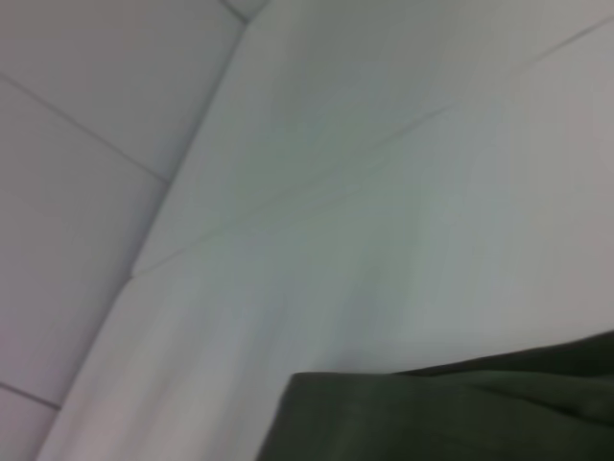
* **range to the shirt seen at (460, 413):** 10.6 in
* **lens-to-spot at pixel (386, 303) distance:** 14.4 in
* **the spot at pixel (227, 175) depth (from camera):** 30.4 in
